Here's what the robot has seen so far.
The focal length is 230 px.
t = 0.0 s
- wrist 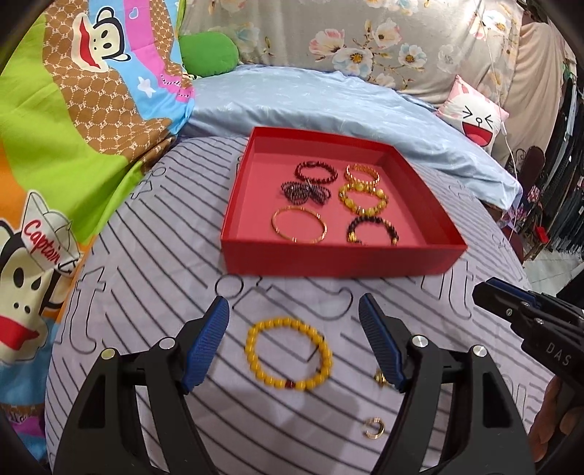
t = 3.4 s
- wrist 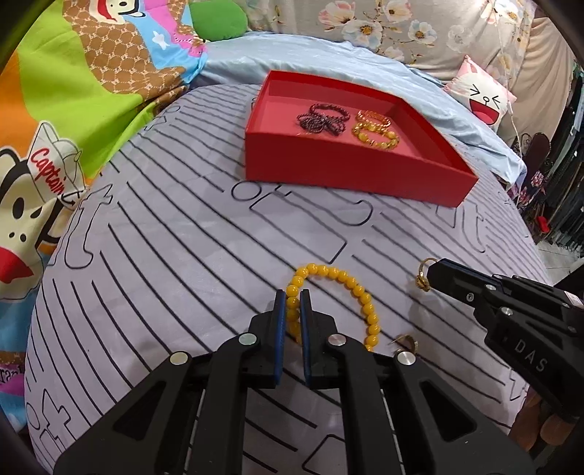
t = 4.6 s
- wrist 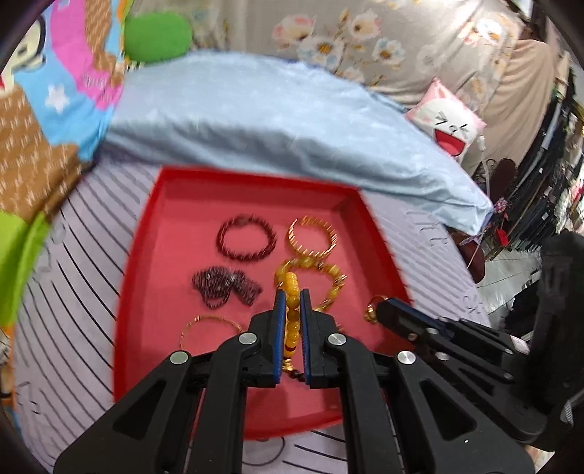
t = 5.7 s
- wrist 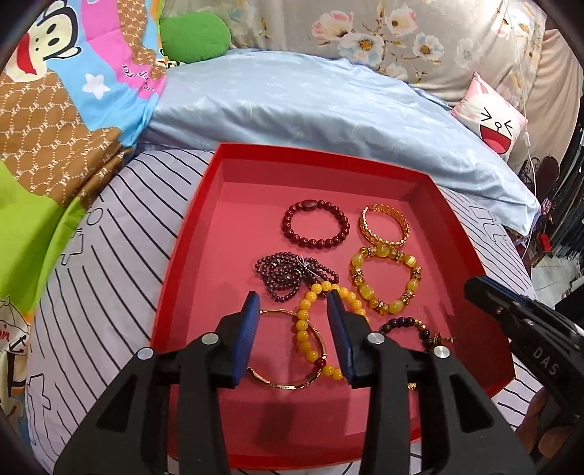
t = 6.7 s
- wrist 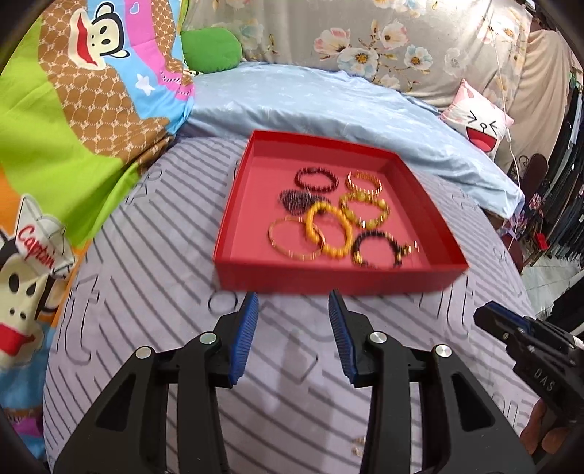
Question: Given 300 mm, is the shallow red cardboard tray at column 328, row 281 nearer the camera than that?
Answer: Yes

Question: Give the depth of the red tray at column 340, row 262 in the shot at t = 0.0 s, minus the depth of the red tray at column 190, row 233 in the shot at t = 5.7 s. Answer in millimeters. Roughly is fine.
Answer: 41

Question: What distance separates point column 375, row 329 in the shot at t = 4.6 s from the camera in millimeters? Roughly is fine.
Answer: 208

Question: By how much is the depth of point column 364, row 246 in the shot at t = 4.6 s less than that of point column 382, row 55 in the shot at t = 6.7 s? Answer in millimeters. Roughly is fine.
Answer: 559

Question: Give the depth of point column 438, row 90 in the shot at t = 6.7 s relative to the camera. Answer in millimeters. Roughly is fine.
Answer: 875

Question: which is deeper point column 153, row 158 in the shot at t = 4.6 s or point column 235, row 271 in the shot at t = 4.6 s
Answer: point column 153, row 158 in the shot at t = 4.6 s

